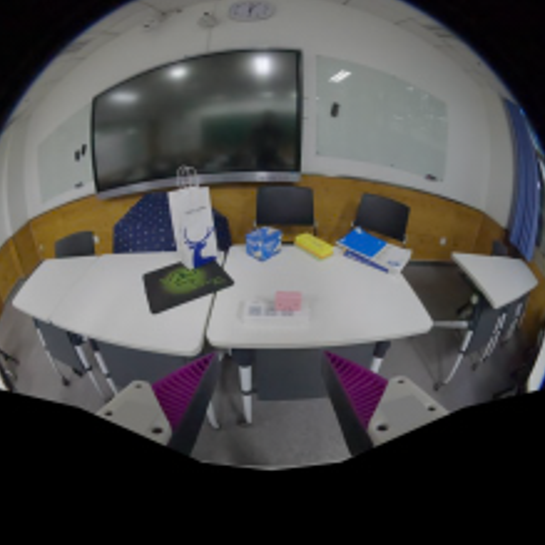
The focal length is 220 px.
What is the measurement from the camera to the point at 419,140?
149.5cm

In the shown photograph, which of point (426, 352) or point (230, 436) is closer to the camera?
point (230, 436)

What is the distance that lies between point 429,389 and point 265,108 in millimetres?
2463

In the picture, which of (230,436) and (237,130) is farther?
(237,130)

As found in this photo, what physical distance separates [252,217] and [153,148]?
1176 millimetres

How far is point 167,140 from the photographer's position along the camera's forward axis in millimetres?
1427

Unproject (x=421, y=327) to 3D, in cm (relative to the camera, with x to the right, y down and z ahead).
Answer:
(49.0, 17.9, 57.3)

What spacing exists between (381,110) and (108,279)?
2394mm

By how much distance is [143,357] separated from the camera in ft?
2.53

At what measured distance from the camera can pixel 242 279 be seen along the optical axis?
764mm

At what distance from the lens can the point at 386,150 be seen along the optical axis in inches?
63.80

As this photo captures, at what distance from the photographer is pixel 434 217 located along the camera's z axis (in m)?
1.99

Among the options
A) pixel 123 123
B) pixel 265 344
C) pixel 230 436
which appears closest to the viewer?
pixel 265 344

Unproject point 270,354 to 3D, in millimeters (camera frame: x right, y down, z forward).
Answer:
(-12, 402, 1017)

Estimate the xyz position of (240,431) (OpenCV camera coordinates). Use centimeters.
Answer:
(-18.0, 89.1, 96.4)

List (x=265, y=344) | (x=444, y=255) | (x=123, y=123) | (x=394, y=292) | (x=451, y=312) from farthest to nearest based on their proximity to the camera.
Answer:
(x=444, y=255), (x=451, y=312), (x=123, y=123), (x=394, y=292), (x=265, y=344)

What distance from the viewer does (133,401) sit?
72 millimetres

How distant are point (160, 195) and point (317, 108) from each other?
1501 mm

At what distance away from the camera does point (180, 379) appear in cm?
11.1

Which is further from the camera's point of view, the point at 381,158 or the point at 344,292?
the point at 381,158

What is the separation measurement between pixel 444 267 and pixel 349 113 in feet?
7.68

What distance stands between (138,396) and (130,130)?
2152 mm

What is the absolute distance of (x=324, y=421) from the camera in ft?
3.32
